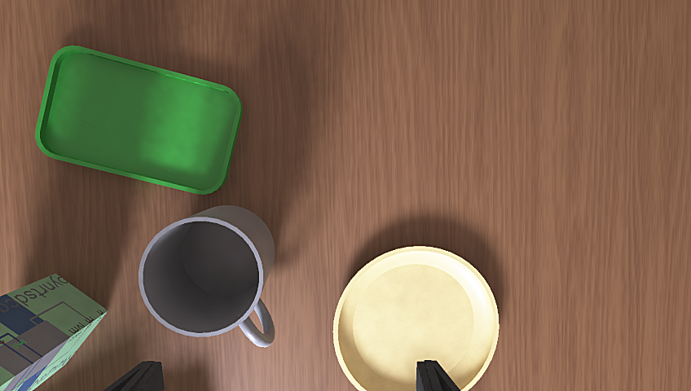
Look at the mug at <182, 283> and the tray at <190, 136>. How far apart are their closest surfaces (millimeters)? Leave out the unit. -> 13
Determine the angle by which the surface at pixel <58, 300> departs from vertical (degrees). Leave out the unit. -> 0
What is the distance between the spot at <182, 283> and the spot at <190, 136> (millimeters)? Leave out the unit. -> 132
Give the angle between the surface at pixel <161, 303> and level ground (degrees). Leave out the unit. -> 90
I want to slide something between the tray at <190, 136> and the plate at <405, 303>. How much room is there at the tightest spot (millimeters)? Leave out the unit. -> 148
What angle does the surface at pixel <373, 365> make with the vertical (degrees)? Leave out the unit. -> 89
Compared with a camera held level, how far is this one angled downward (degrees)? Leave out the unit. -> 84
